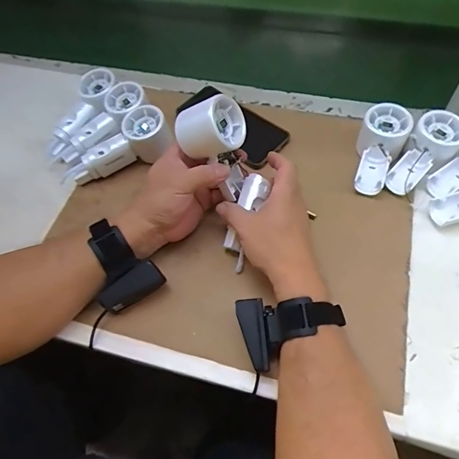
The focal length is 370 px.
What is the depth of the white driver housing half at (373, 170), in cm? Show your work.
Edges: (380, 144), (364, 195)
True span ≈ 6.9 cm
Span in the image = sqrt((380 - 364)^2 + (195 - 144)^2) = 53 px
Depth = focal length * true span / span in the image = 370 * 6.9 / 53 = 48.2 cm
